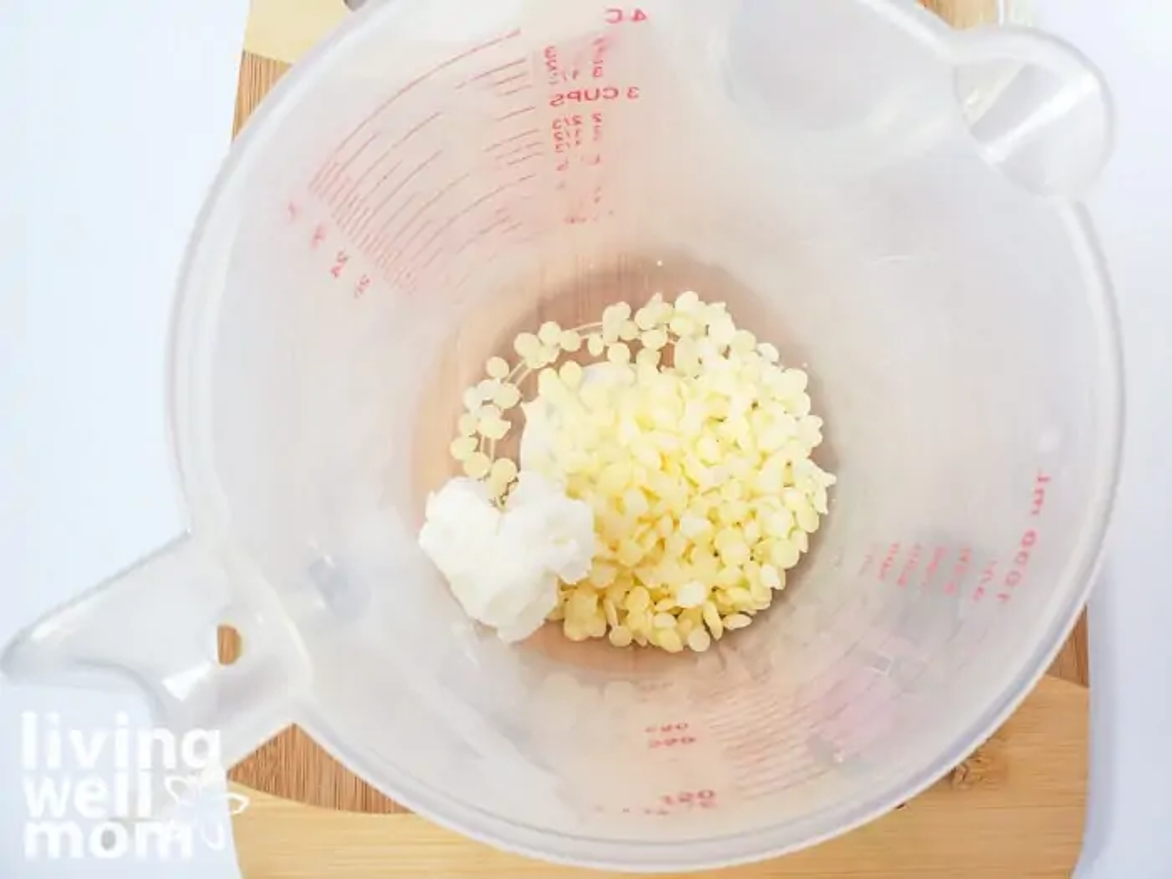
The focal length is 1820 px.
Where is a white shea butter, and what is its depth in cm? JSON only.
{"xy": [508, 550], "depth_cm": 39.4}
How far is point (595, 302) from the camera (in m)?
0.43
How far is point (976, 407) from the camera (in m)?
0.38
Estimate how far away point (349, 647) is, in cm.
35.5
